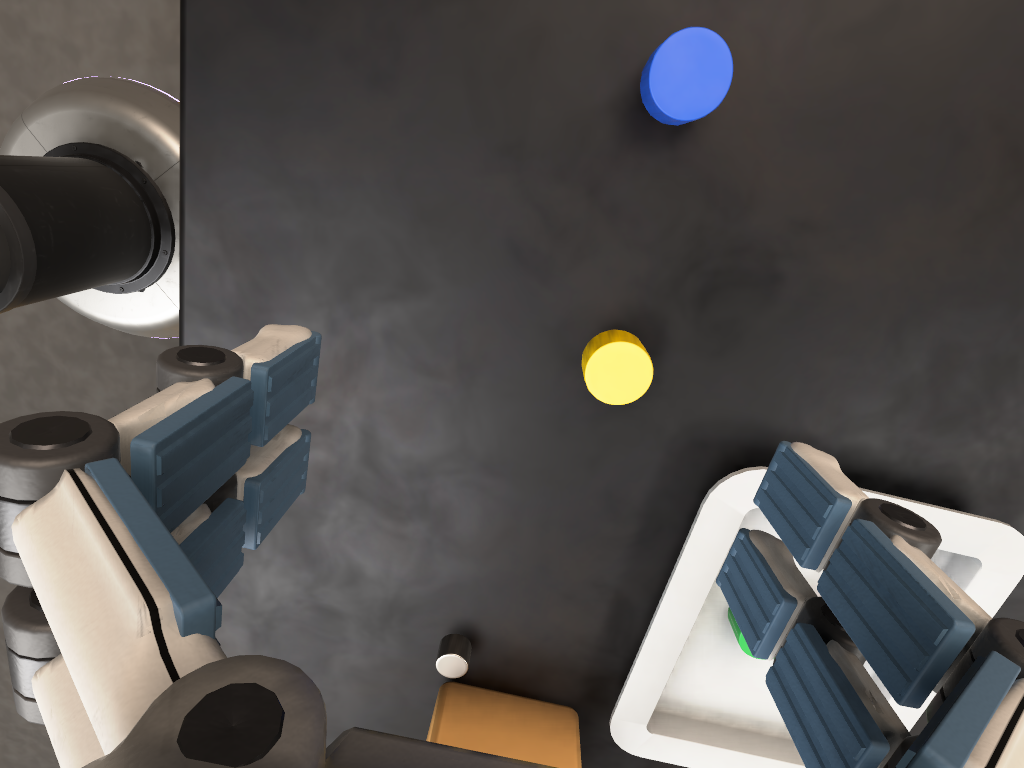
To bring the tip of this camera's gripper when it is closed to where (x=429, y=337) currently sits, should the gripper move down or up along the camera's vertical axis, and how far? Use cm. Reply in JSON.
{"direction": "up", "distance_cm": 5.4}

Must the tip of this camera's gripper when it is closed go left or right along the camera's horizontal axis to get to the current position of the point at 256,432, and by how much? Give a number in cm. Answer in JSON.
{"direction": "left", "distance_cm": 6.0}

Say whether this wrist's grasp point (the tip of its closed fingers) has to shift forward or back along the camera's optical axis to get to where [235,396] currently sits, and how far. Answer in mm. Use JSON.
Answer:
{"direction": "back", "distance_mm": 48}

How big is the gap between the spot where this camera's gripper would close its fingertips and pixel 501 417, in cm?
24.9

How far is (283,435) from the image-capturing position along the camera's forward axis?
138 millimetres

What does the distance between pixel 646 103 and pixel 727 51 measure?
4.7 cm

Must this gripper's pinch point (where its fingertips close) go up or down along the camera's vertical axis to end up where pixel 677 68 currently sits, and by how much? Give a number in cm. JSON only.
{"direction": "up", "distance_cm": 18.9}

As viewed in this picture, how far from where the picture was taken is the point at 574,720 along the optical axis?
484 millimetres

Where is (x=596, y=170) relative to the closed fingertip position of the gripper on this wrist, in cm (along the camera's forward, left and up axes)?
(18.5, -4.6, 15.3)

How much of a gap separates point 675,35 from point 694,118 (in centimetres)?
4.1

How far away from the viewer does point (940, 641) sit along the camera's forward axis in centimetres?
8.6

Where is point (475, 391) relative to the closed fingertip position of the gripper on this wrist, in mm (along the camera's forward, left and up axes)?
(243, 32, 17)

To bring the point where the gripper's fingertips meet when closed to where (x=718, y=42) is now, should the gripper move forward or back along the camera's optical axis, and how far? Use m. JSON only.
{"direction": "forward", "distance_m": 0.134}

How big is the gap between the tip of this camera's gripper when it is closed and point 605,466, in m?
0.270

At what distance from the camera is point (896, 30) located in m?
0.299

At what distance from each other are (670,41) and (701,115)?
0.132 feet

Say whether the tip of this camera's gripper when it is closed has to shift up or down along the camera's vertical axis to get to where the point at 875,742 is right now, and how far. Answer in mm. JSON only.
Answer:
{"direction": "down", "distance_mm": 40}

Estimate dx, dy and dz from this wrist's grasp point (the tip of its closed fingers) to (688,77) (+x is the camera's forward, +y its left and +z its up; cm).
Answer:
(14.1, -8.8, 18.5)

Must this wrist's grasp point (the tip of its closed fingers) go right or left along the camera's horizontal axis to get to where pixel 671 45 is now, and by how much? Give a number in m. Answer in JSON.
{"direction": "right", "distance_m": 0.077}

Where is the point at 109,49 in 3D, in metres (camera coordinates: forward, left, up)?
(1.023, 0.760, 0.631)
